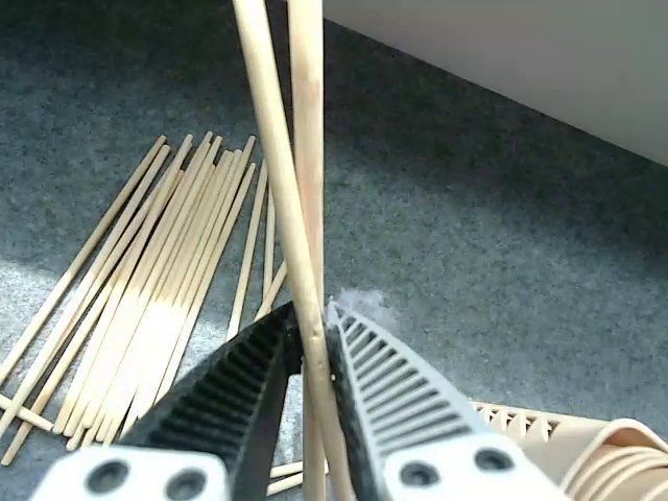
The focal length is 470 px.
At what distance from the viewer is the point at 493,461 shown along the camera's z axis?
0.251ft

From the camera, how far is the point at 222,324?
37.4cm

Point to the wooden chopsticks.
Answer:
[146, 292]
